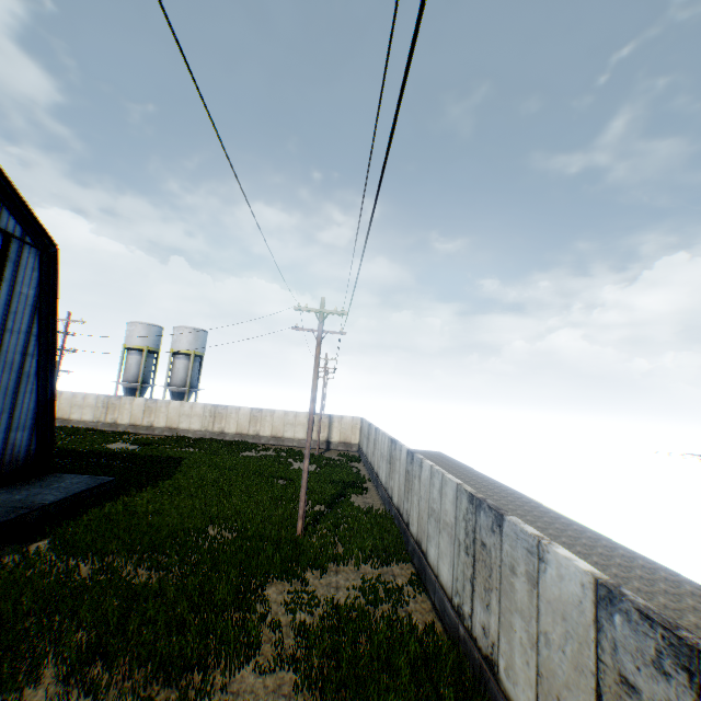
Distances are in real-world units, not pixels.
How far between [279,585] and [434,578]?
4624mm

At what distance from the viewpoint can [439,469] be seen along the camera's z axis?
1113cm

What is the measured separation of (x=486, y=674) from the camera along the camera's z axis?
682cm

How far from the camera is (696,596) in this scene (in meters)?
12.3

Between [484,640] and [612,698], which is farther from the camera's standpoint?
[484,640]

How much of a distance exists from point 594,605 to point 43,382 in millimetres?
22003

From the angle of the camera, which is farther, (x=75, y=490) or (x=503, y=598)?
(x=75, y=490)

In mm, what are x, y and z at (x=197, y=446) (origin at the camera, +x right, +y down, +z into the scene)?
(-13657, 8566, 31328)

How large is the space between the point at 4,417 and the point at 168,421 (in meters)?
22.6

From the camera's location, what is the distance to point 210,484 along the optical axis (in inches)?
771

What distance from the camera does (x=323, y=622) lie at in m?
9.05

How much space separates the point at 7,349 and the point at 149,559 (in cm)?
1118

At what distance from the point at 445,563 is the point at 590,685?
217 inches

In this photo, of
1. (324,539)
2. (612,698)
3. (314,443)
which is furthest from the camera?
(314,443)

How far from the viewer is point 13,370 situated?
50.4 feet

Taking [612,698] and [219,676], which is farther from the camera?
[219,676]

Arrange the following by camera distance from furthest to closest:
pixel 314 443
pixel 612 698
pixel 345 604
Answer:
1. pixel 314 443
2. pixel 345 604
3. pixel 612 698

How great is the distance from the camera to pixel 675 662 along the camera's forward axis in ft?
11.2

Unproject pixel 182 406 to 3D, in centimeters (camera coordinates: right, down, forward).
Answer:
(-1784, 598, 3719)

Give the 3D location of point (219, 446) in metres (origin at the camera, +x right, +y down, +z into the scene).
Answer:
(-11.95, 8.75, 32.00)

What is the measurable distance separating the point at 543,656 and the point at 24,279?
21516 millimetres

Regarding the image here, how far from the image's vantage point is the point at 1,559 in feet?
34.4

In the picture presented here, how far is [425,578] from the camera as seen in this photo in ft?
36.3
